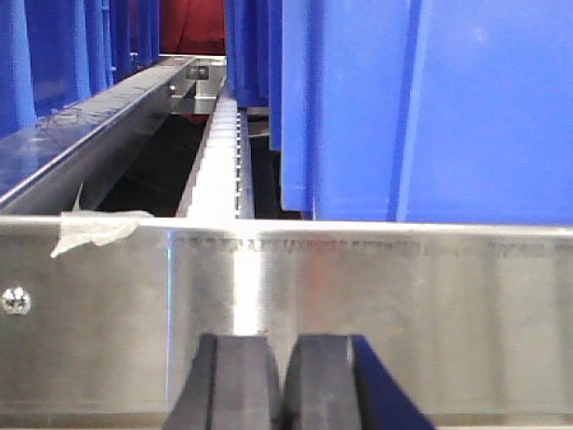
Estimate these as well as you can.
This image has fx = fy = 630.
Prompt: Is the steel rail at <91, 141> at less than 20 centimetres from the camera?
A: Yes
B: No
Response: B

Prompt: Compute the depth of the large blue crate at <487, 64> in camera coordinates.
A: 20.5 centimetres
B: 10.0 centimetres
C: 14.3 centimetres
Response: A

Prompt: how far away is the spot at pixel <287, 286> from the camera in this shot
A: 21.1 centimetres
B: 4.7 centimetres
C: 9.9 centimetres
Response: A

